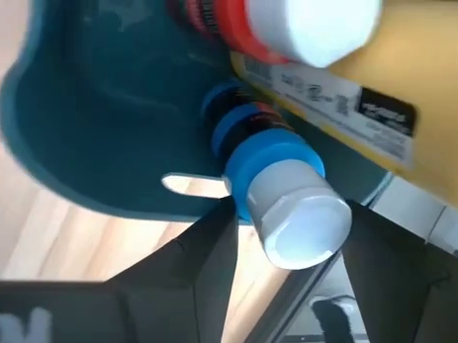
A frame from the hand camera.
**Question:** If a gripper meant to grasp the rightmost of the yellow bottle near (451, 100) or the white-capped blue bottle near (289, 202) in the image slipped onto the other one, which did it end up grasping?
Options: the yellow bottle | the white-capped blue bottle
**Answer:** the white-capped blue bottle

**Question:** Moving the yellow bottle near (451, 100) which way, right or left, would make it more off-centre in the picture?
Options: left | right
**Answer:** right

